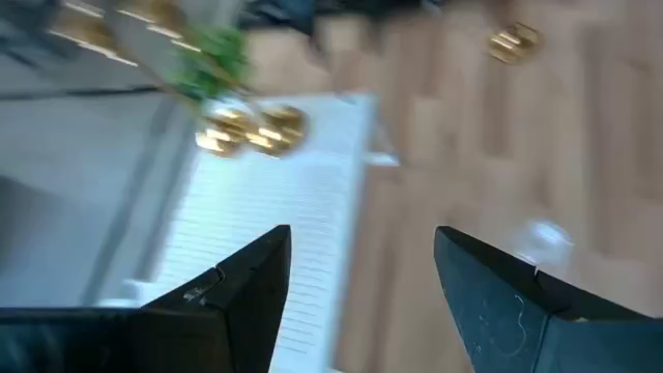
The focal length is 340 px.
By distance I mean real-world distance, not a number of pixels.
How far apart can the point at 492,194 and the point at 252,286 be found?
429 mm

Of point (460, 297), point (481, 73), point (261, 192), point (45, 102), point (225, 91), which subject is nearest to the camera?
point (460, 297)

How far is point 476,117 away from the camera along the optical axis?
0.482 metres

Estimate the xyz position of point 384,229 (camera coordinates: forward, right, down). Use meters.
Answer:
(0.467, 0.071, 0.055)

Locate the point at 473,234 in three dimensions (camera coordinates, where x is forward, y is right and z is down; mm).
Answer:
(426, 178, 57)

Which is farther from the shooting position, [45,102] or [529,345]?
[45,102]

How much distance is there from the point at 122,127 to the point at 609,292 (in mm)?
2500

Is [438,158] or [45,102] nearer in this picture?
[438,158]

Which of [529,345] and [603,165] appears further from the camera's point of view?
[603,165]

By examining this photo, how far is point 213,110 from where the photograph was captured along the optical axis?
0.438 meters

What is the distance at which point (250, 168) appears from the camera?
0.387m

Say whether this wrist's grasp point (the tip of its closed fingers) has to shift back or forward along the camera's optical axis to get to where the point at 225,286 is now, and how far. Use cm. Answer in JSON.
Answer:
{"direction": "back", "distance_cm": 4.2}

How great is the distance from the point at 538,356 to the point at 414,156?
44.4cm

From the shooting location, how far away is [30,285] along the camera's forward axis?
74.58 inches

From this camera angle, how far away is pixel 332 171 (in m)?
0.349

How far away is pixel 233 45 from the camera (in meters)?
0.561

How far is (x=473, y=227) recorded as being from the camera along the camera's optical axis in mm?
429

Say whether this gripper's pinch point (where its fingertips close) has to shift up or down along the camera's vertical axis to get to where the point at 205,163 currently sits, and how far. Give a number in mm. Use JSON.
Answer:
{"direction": "up", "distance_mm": 52}

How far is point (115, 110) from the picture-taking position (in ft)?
7.414

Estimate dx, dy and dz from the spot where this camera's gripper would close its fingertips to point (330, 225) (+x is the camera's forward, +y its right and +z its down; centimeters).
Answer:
(21.8, -1.3, 1.5)

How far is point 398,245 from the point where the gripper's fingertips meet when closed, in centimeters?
35.6

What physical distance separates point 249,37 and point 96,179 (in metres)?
1.870

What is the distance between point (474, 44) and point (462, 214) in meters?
0.282

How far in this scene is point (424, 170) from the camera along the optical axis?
479mm

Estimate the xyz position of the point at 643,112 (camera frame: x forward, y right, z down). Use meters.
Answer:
(0.410, 0.383, -0.096)

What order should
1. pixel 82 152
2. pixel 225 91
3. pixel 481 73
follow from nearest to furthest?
pixel 481 73 < pixel 225 91 < pixel 82 152

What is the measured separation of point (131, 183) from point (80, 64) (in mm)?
1497
